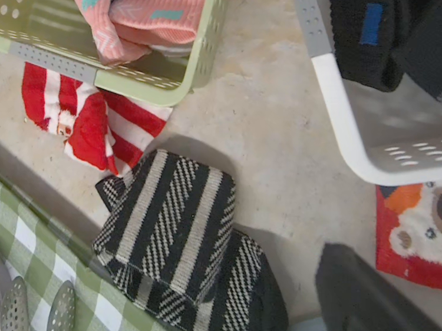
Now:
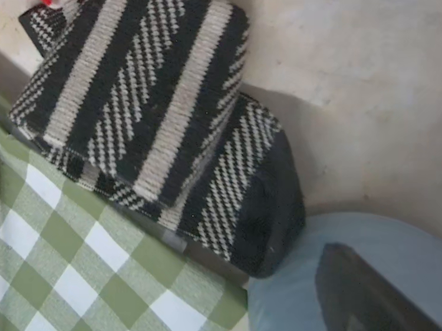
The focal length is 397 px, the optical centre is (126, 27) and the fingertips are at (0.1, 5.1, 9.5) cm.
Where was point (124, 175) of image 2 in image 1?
[164, 278]
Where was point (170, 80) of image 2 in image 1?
[189, 218]
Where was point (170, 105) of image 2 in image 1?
[189, 233]
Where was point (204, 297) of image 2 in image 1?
out of view
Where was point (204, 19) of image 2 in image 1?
[206, 181]
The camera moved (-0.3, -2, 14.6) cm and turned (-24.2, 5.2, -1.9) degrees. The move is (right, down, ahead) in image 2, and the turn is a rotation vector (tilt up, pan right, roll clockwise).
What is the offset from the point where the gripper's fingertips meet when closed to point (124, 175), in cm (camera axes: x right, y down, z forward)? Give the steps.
Same point in image 1: (164, 278)
Lens distortion: small, but non-square pixels can throw off triangulation
Estimated depth: about 15.7 cm
Right of the camera: about -0.1 cm
Down from the camera: about 5.5 cm
From the fingertips = (right, down, depth) - fingertips = (-0.1, 5.5, 15.7) - (0.1, 5.1, 9.5) = (-0.2, 0.4, 6.2) cm
Between the fingers? no
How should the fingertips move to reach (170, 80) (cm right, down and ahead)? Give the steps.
Same point in image 1: (189, 218)
Lens distortion: small, but non-square pixels can throw off triangulation
Estimated depth: about 16.4 cm
Right of the camera = (x - centre x) * depth / focal length = (170 - 126) * 16.4 / 397 = 1.8 cm
Down from the camera = (y - centre y) * depth / focal length = (80 - 27) * 16.4 / 397 = 2.2 cm
From the fingertips = (right, down, depth) - fingertips = (1.8, 2.2, 16.4) - (0.1, 5.1, 9.5) = (1.7, -2.9, 6.9) cm
Between the fingers? no
